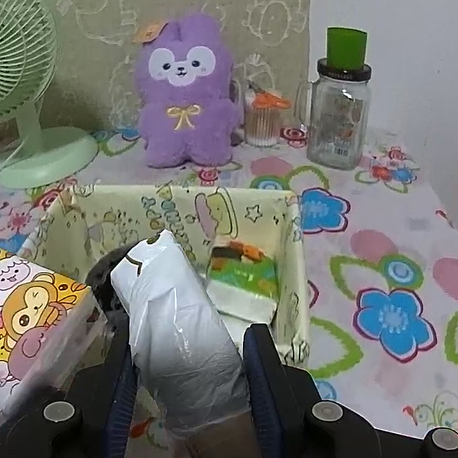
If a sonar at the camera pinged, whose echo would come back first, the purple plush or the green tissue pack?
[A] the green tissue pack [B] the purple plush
[A]
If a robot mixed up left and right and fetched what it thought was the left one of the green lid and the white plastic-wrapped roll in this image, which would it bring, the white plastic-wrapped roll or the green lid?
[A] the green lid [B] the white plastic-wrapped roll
[A]
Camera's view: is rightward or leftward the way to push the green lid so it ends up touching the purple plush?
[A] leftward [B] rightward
[A]
